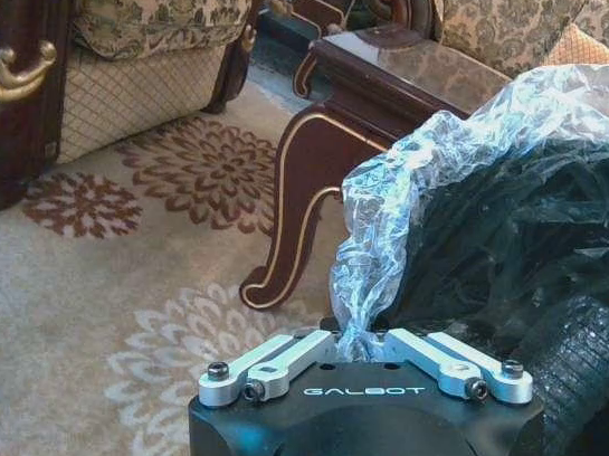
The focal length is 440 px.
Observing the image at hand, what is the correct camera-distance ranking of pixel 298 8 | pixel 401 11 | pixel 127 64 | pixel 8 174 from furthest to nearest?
pixel 298 8 > pixel 401 11 > pixel 127 64 > pixel 8 174

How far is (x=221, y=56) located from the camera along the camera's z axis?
1.29 m

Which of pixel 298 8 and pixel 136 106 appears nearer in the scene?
pixel 136 106

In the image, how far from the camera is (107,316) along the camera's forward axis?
725 mm

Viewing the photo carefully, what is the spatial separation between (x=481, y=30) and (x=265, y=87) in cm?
106.8

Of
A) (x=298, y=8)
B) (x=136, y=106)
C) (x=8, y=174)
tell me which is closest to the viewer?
(x=8, y=174)

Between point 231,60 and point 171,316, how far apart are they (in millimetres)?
884

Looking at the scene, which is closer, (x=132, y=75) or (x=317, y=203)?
(x=317, y=203)

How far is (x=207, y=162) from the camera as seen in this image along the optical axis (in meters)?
1.22

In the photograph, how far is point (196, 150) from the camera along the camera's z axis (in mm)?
1249

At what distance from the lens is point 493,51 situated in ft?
6.71

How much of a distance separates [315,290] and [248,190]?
0.36m

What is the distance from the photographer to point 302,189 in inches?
28.19

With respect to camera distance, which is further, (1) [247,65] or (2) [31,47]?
(1) [247,65]

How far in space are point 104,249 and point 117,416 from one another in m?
0.33

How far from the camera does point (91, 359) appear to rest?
65.8cm

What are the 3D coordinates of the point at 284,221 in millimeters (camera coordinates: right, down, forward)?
(-34, -11, 755)

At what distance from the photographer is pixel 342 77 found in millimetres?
589

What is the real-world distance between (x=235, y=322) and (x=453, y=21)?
6.187 ft

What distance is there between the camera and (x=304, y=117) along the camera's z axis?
0.66 metres

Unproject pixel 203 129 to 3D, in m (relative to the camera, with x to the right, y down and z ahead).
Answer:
(-0.309, -0.305, 1.371)

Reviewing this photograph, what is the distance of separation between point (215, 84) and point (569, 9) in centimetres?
169.4

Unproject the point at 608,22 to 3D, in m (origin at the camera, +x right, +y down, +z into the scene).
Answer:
(1.384, -0.935, 1.912)
